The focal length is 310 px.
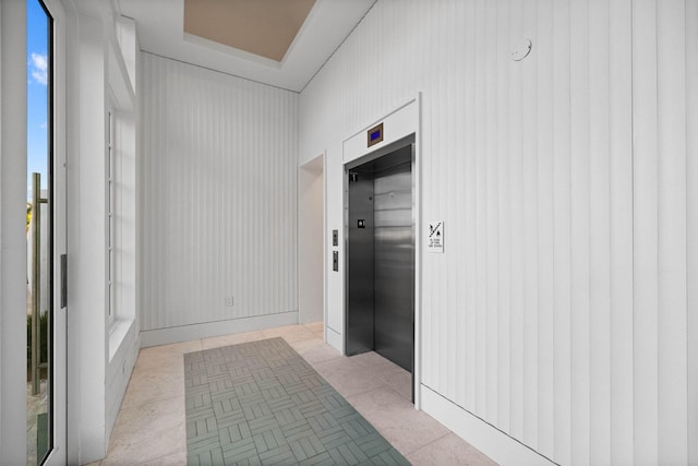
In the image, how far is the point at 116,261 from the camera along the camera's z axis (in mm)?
2998

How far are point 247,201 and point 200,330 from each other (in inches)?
71.3

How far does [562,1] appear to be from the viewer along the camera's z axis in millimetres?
1497

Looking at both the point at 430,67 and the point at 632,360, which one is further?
the point at 430,67

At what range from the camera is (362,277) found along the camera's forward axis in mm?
3574

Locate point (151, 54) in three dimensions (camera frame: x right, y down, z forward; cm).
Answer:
(-242, -219, 379)

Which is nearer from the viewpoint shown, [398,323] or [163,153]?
[398,323]

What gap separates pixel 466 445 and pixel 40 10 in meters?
3.45

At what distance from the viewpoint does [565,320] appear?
1.49 m

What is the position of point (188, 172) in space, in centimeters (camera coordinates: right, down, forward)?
(-208, -77, 400)

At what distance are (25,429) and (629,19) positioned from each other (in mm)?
2981

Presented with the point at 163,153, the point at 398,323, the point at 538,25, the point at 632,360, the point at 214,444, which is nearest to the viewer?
the point at 632,360

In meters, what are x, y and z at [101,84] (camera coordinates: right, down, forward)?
(-1.53, -0.92, 1.92)

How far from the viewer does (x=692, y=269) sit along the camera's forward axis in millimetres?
1140

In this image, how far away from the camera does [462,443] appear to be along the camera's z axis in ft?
6.50

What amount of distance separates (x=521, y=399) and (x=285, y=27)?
410 centimetres

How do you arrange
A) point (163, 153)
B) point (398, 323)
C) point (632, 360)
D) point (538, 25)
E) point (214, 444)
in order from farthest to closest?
1. point (163, 153)
2. point (398, 323)
3. point (214, 444)
4. point (538, 25)
5. point (632, 360)

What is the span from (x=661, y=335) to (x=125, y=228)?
13.0ft

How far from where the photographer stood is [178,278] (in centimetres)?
393

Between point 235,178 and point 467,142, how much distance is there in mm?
3262

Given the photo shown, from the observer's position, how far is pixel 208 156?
4117 mm

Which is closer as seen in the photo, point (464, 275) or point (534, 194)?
point (534, 194)

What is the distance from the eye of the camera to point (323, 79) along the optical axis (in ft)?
13.1
